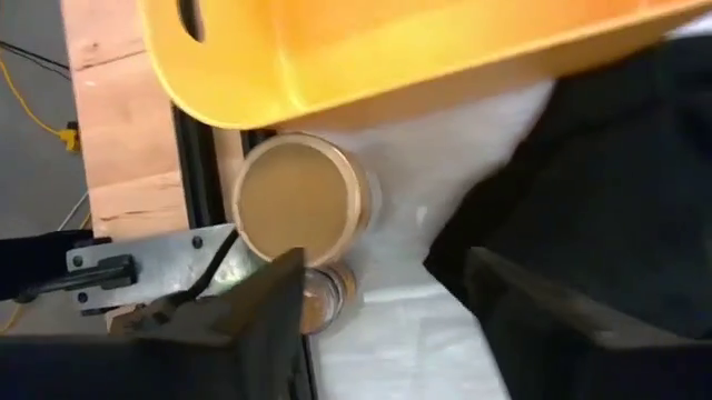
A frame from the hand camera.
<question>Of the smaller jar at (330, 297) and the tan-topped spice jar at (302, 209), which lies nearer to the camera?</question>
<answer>The tan-topped spice jar sits closer.</answer>
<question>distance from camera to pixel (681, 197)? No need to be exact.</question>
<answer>Estimated at 18 centimetres.</answer>
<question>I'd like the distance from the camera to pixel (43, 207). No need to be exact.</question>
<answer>Approximately 148 centimetres.</answer>
